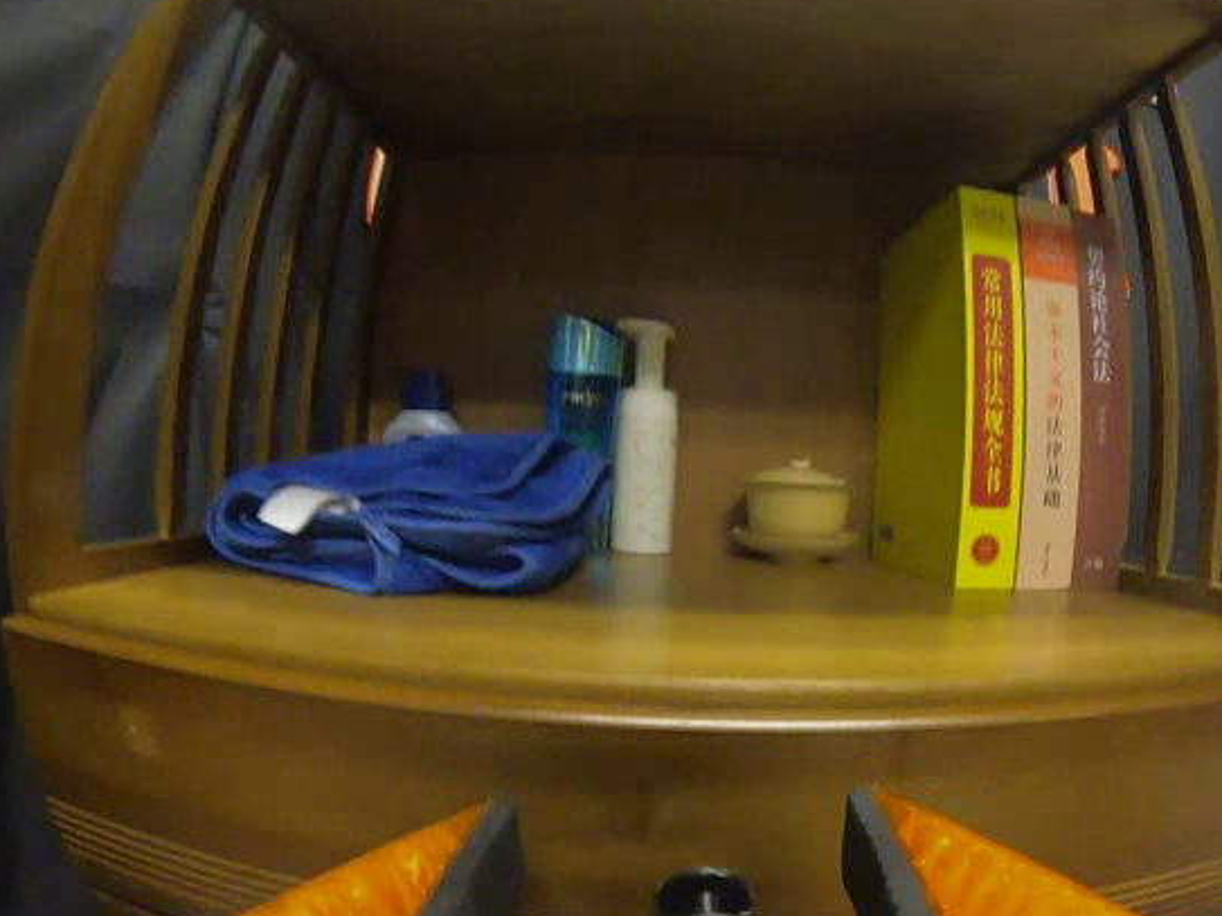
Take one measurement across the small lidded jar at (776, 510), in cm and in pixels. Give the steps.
Physical size ~ 7.9 cm
Endpoints: (737, 510), (851, 510)
Size in the image = 851 - 737 = 114 px
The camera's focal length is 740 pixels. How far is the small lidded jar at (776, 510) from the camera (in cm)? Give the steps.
Distance = focal length * physical size / size in the image = 740 * 7.9 / 114 = 51.3 cm
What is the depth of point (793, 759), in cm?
20.6
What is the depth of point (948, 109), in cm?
44.3
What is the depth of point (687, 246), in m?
0.562
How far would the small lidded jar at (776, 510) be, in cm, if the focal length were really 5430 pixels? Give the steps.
Distance = focal length * physical size / size in the image = 5430 * 7.9 / 114 = 376.3 cm
